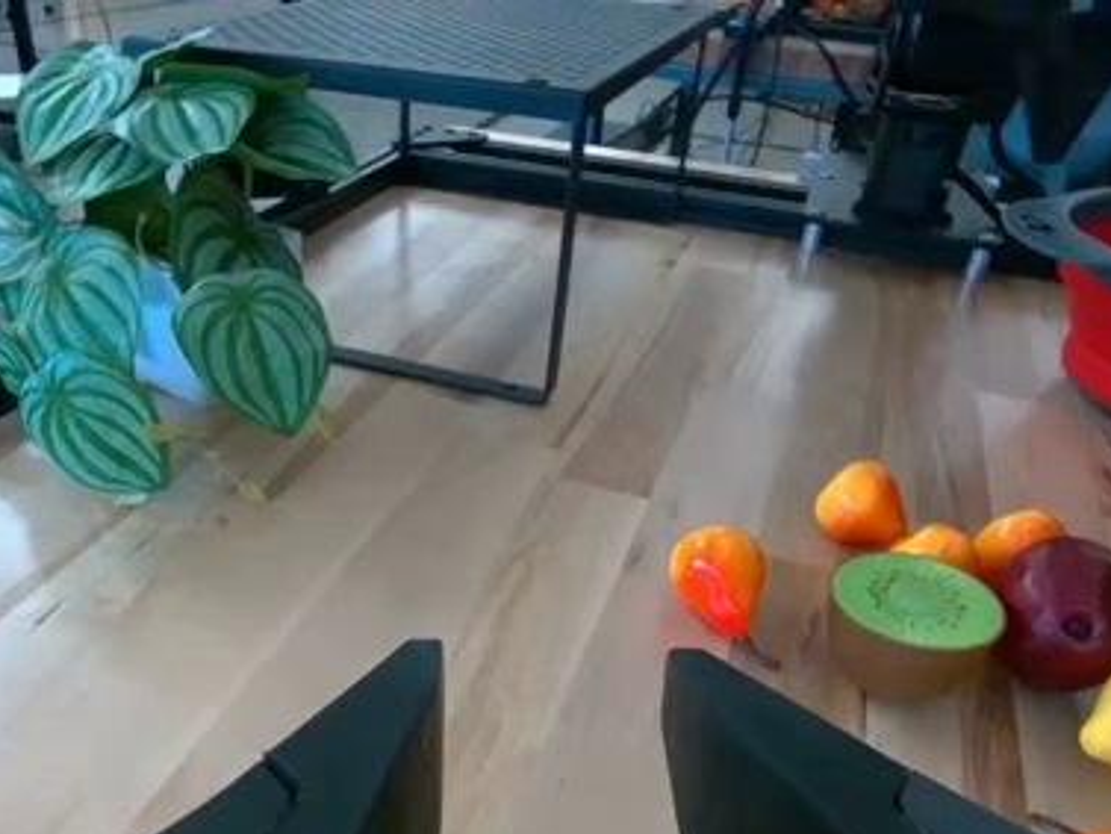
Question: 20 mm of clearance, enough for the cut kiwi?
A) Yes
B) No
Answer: B) No

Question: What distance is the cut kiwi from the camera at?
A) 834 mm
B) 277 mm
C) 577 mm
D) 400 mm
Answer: B) 277 mm

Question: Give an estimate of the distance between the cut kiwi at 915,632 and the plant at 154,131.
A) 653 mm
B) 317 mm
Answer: B) 317 mm

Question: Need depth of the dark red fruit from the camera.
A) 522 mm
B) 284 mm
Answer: B) 284 mm

